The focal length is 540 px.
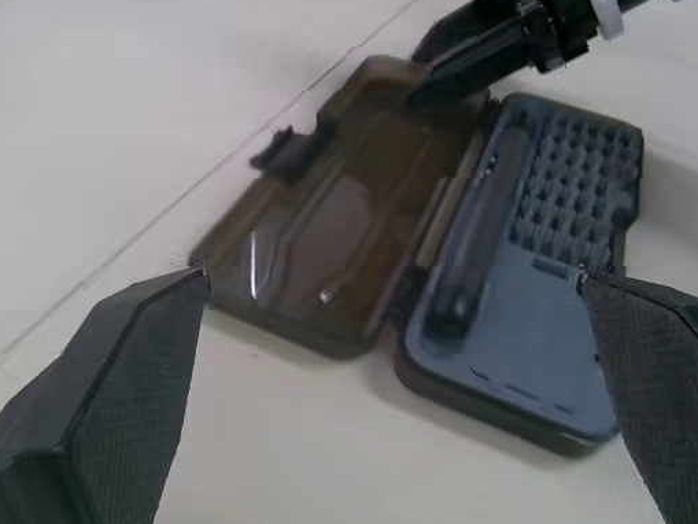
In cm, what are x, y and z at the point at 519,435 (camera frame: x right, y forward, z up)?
(6.1, 19.5, -6.2)

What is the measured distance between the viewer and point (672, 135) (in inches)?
13.14

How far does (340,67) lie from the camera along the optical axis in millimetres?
360

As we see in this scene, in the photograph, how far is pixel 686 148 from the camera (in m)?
0.326

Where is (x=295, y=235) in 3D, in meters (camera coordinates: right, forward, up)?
(-0.024, 0.243, 0.012)

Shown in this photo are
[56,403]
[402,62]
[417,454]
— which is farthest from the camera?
[402,62]

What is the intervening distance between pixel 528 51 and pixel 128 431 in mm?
275

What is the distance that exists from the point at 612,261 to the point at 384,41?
0.238 metres

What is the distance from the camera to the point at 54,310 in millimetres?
219

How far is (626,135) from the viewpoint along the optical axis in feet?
0.982

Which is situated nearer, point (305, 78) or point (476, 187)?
point (476, 187)

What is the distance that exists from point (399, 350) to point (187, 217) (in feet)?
0.403

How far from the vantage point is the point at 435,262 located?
23.1 cm

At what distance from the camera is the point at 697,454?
70mm

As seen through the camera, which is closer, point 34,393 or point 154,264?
point 34,393

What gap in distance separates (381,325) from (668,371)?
145mm

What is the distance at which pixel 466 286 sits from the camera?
0.216 meters

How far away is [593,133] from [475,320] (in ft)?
0.520

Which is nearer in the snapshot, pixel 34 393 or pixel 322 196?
pixel 34 393

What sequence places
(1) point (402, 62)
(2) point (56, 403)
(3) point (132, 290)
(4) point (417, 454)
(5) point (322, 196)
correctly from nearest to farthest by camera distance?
(2) point (56, 403) → (3) point (132, 290) → (4) point (417, 454) → (5) point (322, 196) → (1) point (402, 62)

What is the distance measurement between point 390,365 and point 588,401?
74 millimetres

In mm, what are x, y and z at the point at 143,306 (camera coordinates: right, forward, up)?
(-29, 77, -6)

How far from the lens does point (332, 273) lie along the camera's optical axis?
0.757 ft
